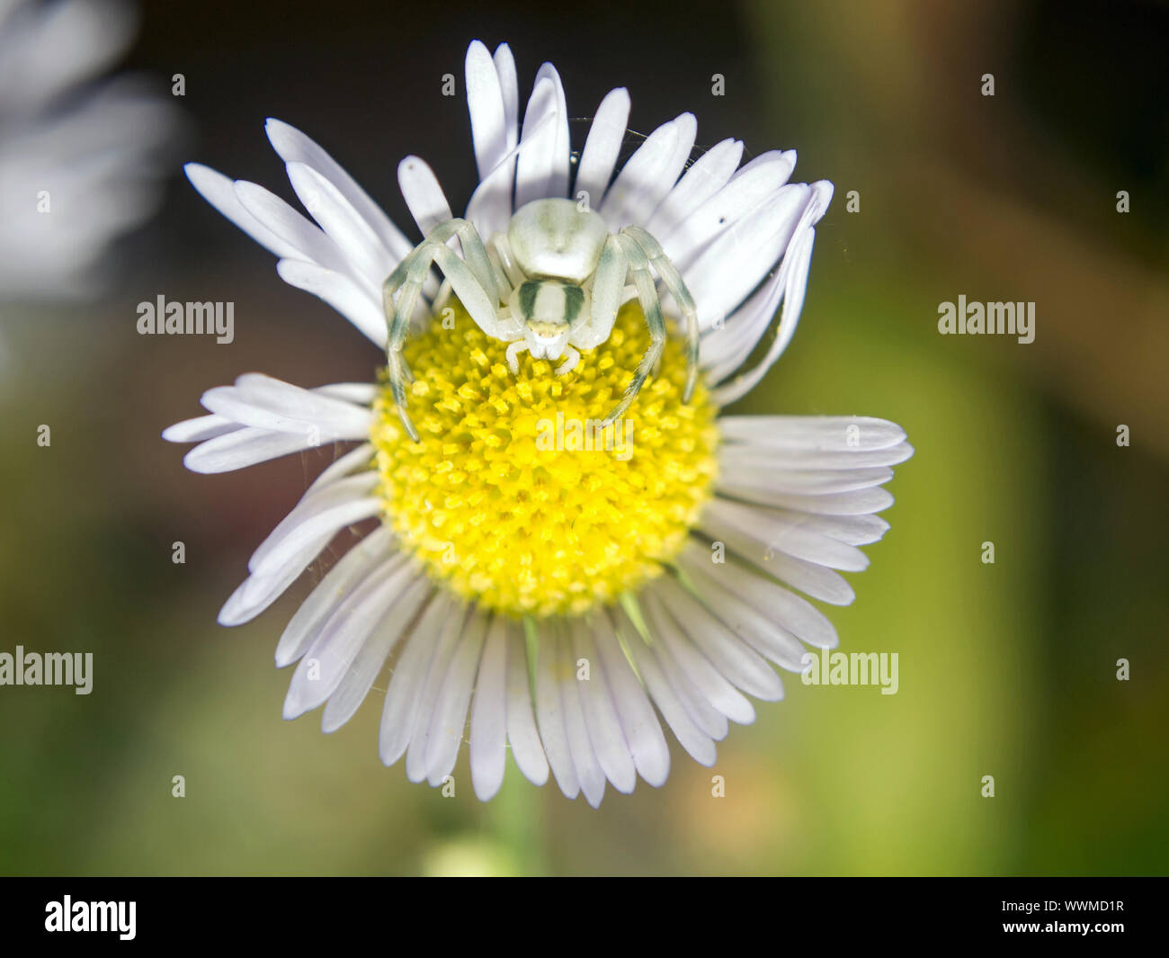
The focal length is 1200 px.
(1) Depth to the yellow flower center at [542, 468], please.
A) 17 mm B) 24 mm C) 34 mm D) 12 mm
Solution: C) 34 mm
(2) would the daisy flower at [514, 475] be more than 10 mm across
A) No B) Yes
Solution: B) Yes
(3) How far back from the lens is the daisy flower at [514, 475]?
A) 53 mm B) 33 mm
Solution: B) 33 mm
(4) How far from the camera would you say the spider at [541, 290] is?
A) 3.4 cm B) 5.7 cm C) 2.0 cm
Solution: A) 3.4 cm
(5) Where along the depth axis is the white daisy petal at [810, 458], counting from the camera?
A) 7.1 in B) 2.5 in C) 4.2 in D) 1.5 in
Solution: D) 1.5 in
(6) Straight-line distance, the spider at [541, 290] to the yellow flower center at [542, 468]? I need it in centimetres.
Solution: 0.5 cm
